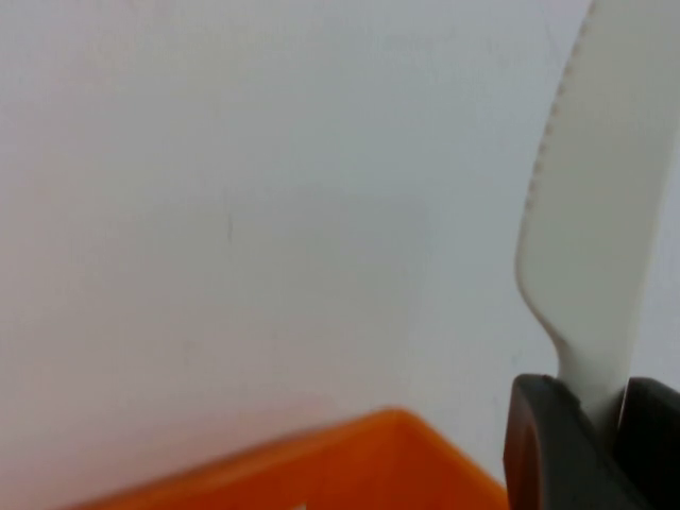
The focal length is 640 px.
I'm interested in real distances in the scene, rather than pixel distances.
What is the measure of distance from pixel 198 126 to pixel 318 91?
61mm

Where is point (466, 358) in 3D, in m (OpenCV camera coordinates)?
(0.084, 0.061, 0.415)

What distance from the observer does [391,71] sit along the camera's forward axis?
0.323 meters

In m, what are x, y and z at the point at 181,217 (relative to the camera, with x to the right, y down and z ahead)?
(-0.074, -0.022, 0.308)

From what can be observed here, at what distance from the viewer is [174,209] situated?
1.003 ft

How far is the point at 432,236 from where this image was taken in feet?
1.211

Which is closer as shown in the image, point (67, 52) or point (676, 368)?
point (67, 52)

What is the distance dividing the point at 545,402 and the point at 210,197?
0.776 feet

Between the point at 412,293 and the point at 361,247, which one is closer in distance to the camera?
the point at 361,247

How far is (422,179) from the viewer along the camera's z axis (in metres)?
0.353

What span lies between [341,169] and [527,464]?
24.8 cm

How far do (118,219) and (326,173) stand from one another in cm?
10.4

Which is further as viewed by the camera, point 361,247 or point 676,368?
point 676,368

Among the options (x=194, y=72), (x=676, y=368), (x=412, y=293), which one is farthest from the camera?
(x=676, y=368)

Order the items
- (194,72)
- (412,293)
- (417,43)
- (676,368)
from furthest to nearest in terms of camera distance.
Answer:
(676,368) > (412,293) > (417,43) > (194,72)

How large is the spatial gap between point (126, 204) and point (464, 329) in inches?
8.62

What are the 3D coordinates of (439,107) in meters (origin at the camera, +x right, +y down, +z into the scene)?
(0.055, -0.083, 0.341)

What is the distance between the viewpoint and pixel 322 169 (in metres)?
0.328

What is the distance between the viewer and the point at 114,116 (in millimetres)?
281

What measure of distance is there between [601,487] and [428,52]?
0.284m

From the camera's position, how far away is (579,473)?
8.0 cm

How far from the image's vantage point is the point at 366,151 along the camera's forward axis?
1.095 feet

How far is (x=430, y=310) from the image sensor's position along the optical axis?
1.275 feet
